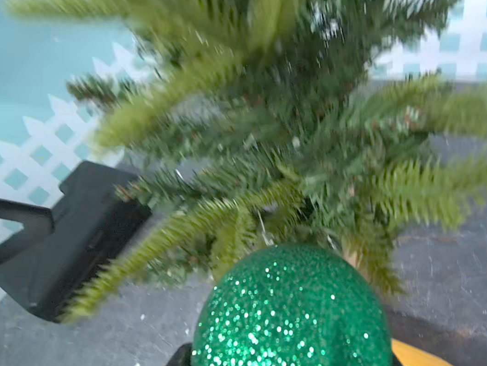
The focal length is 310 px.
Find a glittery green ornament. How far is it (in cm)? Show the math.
Pixel: (292, 351)
Edge pixels: (191, 361), (391, 361)
Size in pixels = 391 − 191 = 200 px
Physical size ≈ 4.9 cm
Distance from the camera = focal length × physical size ÷ size in pixels = 310 × 4.9 ÷ 200 = 7.6 cm
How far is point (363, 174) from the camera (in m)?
0.151
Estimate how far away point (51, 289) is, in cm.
44.1
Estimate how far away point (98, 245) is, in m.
0.488
